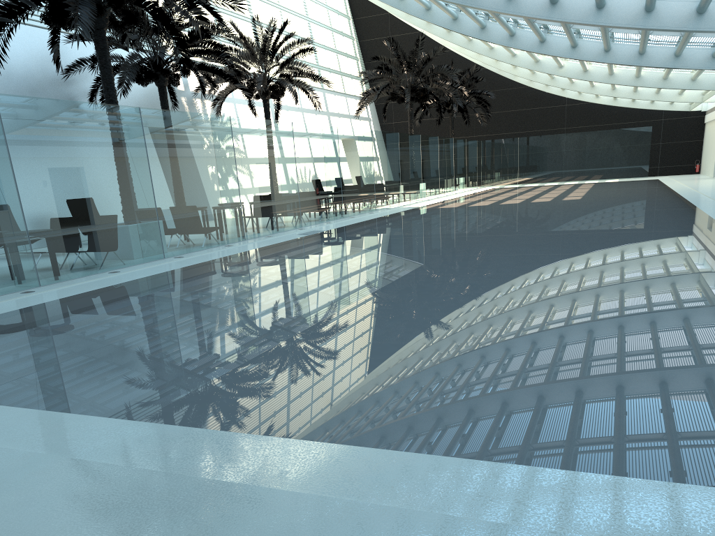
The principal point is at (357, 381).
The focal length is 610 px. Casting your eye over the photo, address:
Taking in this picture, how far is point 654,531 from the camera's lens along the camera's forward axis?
7.33 feet

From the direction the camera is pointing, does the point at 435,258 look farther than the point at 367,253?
No

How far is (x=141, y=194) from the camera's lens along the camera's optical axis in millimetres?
10884

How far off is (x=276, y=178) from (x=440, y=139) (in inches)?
622

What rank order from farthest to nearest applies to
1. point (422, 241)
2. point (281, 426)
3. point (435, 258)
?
point (422, 241)
point (435, 258)
point (281, 426)

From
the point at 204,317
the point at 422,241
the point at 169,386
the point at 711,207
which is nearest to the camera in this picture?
the point at 169,386

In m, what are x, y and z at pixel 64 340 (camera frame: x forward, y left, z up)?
(5.88, 2.83, 0.40)

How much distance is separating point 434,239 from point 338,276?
4.15m

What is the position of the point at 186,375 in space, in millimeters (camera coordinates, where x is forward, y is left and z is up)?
(4519, 1273, 40)

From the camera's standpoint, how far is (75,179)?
9551 millimetres

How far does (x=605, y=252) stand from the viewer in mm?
8948

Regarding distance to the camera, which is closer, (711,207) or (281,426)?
(281,426)

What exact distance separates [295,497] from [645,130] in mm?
37121

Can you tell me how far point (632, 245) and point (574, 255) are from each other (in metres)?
1.31

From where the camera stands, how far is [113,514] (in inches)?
101

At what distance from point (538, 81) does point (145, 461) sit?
31991 mm

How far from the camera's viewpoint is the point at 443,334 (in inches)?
203

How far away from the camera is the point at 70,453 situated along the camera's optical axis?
325 cm

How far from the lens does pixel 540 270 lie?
25.7 ft

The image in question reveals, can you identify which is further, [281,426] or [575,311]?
[575,311]

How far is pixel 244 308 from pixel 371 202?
50.2ft

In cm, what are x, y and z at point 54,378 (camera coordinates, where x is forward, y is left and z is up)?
(468, 233, 2)

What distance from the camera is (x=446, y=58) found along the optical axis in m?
36.8
